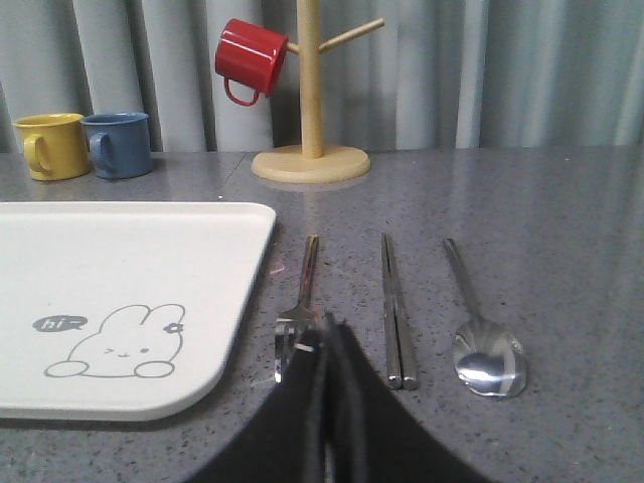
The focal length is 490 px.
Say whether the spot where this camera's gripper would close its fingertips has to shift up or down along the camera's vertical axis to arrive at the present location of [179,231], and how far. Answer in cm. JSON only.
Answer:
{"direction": "up", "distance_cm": 3.0}

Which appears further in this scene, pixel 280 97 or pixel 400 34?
pixel 280 97

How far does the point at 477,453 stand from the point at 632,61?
63.9cm

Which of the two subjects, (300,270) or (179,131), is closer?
(300,270)

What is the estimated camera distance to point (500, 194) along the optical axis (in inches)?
20.33

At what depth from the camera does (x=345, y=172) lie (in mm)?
581

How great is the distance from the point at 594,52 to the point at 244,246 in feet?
1.825

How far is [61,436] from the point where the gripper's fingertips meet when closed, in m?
0.169

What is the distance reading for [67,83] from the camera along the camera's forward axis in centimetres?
69.3

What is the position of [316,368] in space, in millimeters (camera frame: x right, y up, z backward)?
(0, -26, -92)

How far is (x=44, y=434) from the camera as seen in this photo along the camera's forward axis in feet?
0.732

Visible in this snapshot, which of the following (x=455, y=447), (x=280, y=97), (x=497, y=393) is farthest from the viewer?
(x=280, y=97)

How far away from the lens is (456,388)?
245 millimetres

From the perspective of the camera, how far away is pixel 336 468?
0.278ft

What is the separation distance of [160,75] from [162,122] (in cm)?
6.2

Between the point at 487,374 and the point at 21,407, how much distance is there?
0.218 meters

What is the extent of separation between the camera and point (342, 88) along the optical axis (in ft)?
2.245

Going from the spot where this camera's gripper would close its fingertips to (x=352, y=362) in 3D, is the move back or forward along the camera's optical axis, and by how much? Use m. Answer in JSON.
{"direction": "back", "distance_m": 0.023}

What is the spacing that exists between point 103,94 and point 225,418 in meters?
0.585

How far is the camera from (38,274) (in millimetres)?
362

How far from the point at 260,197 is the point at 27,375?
11.75 inches

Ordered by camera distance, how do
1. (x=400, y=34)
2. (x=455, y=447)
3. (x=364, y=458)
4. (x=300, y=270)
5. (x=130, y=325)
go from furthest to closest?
(x=400, y=34) → (x=300, y=270) → (x=130, y=325) → (x=455, y=447) → (x=364, y=458)

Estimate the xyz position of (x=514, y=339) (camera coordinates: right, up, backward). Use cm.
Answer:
(11.1, -6.2, -28.2)

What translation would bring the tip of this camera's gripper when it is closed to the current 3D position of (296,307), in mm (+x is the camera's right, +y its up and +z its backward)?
(-17, -17, -196)

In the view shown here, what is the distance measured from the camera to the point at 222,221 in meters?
0.451

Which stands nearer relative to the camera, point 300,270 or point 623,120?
point 300,270

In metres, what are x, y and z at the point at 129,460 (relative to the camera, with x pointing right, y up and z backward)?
(-0.079, -0.096, -0.209)
